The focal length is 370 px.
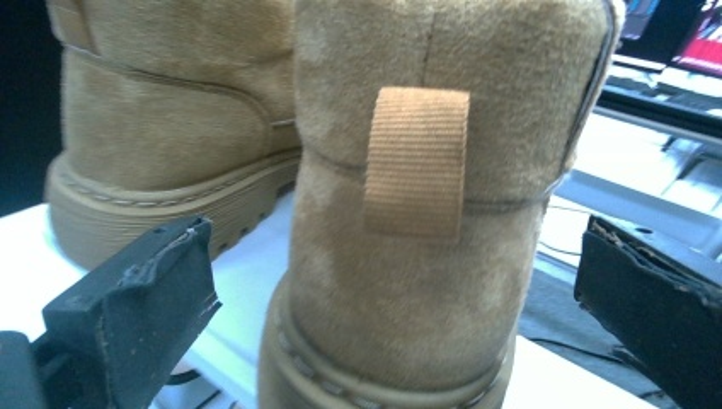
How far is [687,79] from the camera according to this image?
1.198 metres

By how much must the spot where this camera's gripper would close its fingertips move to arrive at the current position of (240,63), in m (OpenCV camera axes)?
(-0.058, -0.064, 0.040)

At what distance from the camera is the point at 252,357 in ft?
0.489

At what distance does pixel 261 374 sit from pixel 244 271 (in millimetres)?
84

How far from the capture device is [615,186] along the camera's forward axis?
4.623 feet

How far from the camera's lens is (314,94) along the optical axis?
8.2 centimetres

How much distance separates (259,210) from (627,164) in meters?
1.818

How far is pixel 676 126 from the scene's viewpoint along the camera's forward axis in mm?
744

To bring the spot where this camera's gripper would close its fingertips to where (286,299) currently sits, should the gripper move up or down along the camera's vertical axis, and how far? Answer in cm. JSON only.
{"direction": "down", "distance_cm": 2.2}

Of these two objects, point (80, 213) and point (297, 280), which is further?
point (80, 213)

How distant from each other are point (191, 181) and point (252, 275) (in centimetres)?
5.6

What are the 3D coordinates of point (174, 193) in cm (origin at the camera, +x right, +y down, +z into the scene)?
(-8.2, -0.5, 16.3)

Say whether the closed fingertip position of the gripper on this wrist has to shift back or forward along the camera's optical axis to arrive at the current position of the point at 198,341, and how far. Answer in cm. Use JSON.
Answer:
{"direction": "forward", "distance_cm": 3.9}

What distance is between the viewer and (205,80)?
148 mm

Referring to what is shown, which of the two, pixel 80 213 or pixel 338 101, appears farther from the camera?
pixel 80 213

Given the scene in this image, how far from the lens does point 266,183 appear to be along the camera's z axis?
8.34 inches

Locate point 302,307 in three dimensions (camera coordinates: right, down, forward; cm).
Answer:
(-1.6, 2.8, 10.1)

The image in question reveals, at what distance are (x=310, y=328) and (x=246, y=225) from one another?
0.122 meters

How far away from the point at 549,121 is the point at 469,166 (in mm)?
17

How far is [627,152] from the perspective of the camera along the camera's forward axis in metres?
1.672

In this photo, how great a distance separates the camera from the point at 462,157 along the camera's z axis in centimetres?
6.1

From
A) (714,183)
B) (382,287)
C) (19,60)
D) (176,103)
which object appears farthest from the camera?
(714,183)

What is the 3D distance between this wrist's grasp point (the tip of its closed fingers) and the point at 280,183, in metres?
0.132

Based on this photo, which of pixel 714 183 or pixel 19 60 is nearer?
pixel 19 60

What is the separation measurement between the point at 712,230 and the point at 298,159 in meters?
1.646

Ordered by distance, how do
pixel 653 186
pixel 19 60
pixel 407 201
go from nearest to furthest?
pixel 407 201
pixel 19 60
pixel 653 186

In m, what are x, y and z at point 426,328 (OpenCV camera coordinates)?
(0.016, 0.030, 0.088)
